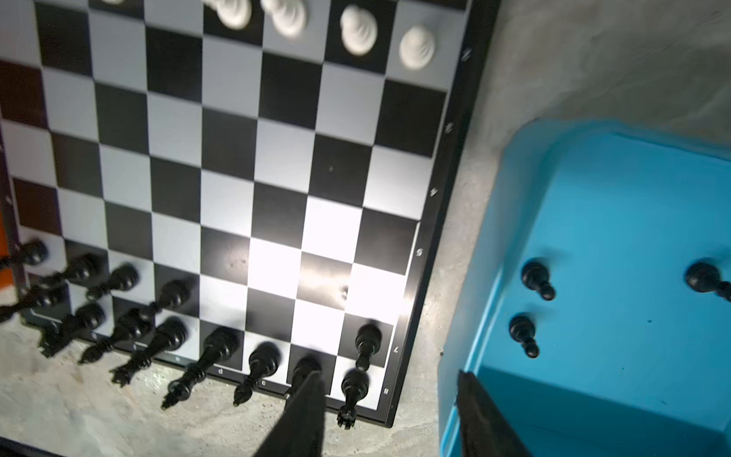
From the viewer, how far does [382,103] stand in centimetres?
14.8

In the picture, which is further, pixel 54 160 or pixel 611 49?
pixel 54 160

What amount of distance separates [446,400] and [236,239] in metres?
0.149

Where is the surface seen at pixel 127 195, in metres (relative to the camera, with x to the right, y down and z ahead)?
(-0.143, -0.019, 0.192)

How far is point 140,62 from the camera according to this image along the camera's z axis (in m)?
0.166

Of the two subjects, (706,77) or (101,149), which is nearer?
(706,77)

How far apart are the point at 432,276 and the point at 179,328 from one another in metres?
0.172

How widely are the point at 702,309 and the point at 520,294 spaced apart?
0.340 feet

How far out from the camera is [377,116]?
15.0 centimetres

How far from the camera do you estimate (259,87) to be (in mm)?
157

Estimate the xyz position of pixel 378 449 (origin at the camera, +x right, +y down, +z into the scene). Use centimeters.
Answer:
(1.2, 16.3, 23.9)

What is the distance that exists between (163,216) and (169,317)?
2.66 inches

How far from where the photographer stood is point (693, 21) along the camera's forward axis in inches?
4.95

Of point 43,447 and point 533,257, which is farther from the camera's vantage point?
point 43,447

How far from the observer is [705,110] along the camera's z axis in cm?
13.4

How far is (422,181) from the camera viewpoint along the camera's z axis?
15.6 centimetres

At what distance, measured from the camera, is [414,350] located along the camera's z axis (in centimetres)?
20.6

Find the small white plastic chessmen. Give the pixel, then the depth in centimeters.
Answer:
(228, 2), 14.1 centimeters

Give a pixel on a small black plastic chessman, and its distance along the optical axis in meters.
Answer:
(305, 363), 0.203 meters
